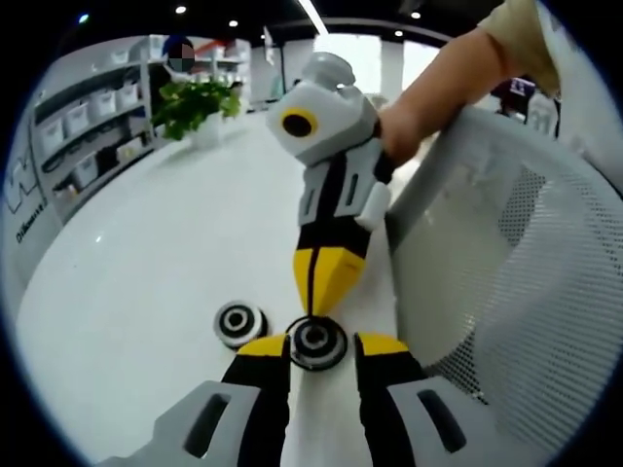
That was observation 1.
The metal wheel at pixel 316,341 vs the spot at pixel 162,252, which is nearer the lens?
the metal wheel at pixel 316,341
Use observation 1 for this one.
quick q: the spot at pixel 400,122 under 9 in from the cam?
yes
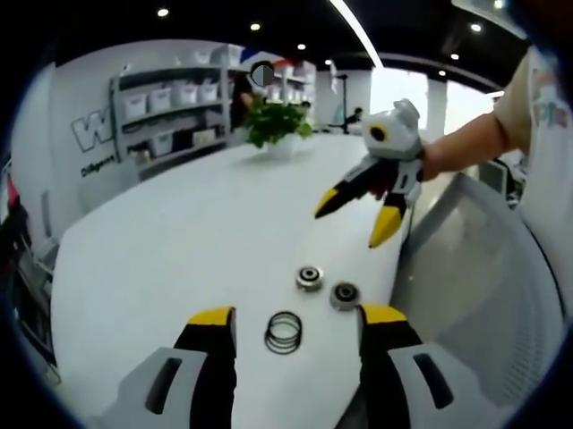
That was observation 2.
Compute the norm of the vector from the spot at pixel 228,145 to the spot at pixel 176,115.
35 in
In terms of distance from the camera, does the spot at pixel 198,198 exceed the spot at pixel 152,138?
no
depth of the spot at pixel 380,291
10 in
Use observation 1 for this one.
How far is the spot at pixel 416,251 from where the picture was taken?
9 in
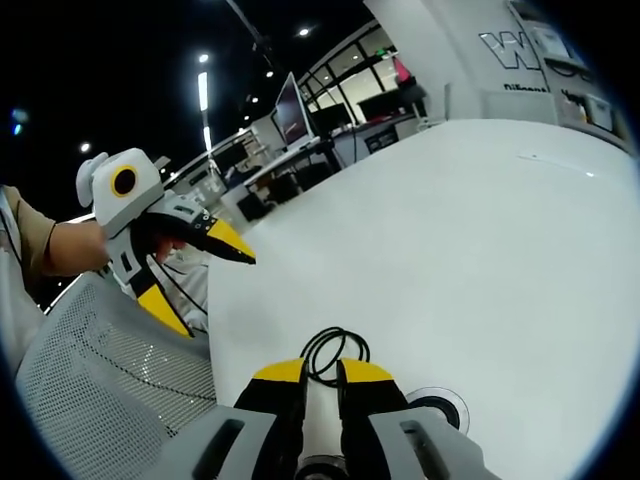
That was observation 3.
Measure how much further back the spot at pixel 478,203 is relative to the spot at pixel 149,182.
2 in
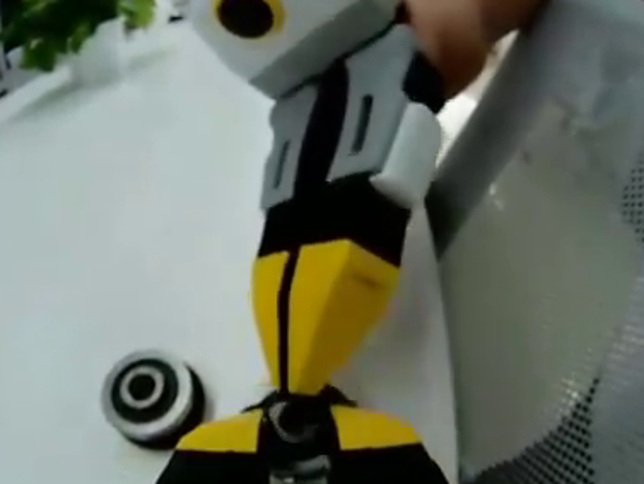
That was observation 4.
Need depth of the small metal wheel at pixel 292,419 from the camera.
5 in
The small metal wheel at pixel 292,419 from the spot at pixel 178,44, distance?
40 in
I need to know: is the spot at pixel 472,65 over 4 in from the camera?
yes
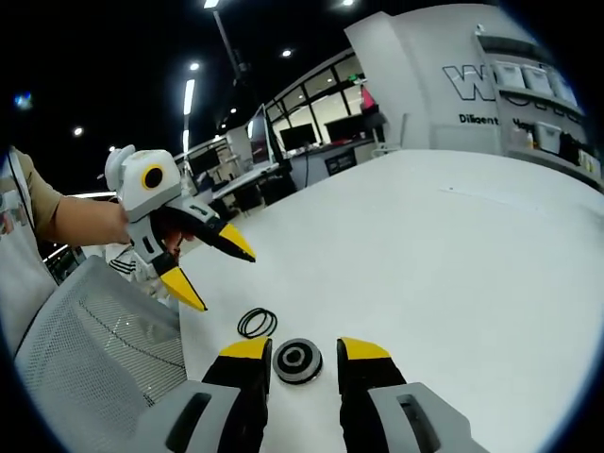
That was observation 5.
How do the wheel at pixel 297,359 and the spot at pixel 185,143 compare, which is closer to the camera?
the wheel at pixel 297,359
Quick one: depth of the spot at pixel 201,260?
17 in
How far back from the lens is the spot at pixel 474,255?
8 in
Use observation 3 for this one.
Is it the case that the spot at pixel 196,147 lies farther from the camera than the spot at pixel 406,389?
yes
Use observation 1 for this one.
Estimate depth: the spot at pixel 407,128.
7 in
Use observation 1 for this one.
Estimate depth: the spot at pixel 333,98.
5 in
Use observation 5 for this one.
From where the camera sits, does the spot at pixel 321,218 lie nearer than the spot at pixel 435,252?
no
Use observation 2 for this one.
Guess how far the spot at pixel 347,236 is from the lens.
15 in
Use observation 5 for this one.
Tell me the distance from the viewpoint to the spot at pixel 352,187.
22 in
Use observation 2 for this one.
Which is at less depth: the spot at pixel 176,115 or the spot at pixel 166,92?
the spot at pixel 166,92
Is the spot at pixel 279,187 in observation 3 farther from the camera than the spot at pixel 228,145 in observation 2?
yes
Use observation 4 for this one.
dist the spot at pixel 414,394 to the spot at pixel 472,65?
7 in
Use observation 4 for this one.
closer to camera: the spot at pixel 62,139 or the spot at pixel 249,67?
the spot at pixel 249,67
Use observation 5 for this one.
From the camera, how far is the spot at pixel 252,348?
3 in
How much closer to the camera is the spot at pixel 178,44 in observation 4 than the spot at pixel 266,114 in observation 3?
119 in
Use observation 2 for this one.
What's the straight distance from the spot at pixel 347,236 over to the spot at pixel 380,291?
6 in
